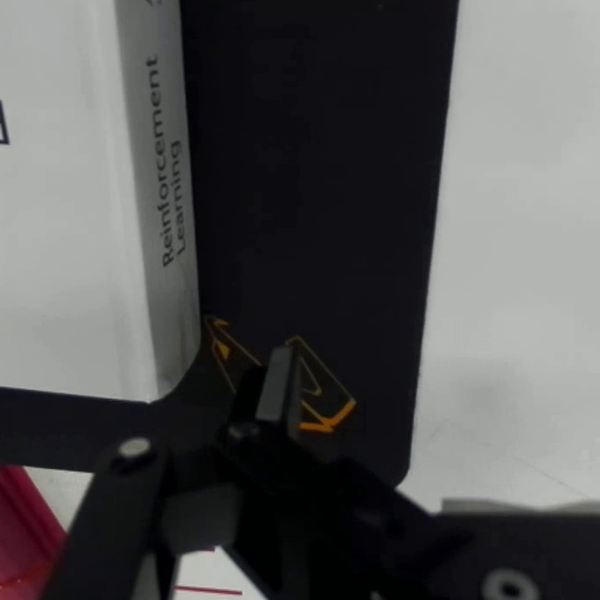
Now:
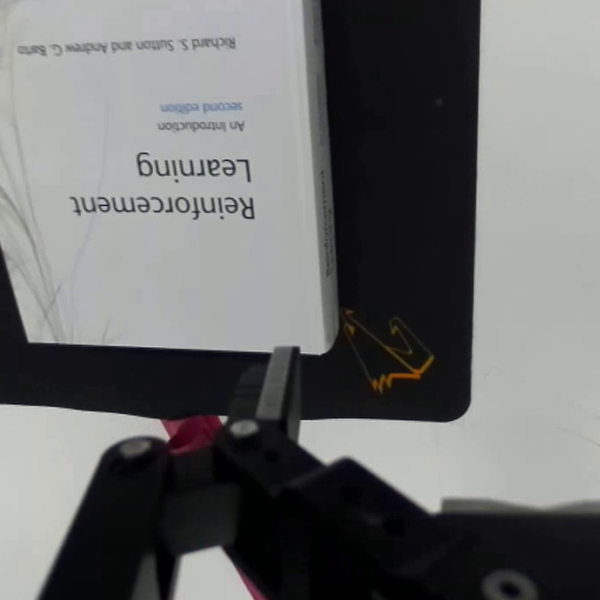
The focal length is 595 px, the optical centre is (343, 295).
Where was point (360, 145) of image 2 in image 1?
[238, 26]
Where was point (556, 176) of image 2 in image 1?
[587, 113]
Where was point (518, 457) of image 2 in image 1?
hidden
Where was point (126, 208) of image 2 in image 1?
out of view
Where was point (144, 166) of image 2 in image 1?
out of view
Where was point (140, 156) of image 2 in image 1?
out of view
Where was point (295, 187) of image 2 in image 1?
[85, 83]
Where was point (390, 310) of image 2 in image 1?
[289, 323]
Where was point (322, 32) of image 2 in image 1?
out of view
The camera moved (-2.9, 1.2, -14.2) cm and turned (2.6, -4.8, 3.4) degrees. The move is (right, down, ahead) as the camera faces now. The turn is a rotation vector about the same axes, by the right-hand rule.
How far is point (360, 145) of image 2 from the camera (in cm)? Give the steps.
Same point in image 1: (238, 26)
Lens distortion: small
Without the rotation = (238, 26) rotated by (-2.6, 4.8, -3.4) degrees = (276, 66)
Disparity in x = 276 − 360 = -84 px
Pixels from centre = 276 − 343 = -67 px
Depth = (focal length × move right − pixels from centre × move ahead) / disparity = (595 × (-2.9) − (-67) × (-14.2)) / (-84) = (-1725.5 − 951.4) / (-84) = -2676.9 / (-84) = 31.9 cm
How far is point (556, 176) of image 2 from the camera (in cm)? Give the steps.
Same point in image 1: (587, 113)
Lens distortion: small
Without the rotation = (587, 113) rotated by (-2.6, 4.8, -3.4) degrees = (633, 120)
Disparity in x = 633 − 556 = 77 px
Pixels from centre = 633 − 343 = 290 px
Depth = (focal length × move right − pixels from centre × move ahead) / disparity = (595 × (-2.9) − 290 × (-14.2)) / 77 = (-1725.5 − (-4118)) / 77 = 2392.5 / 77 = 31.1 cm
